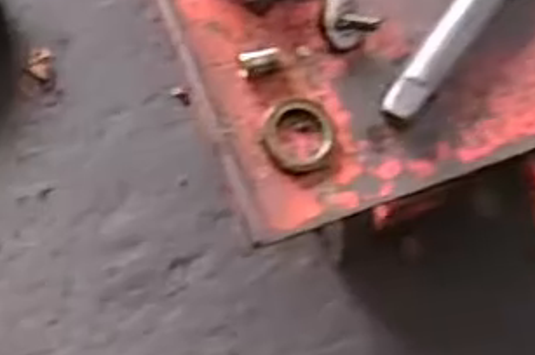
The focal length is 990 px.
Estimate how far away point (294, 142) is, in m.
0.355
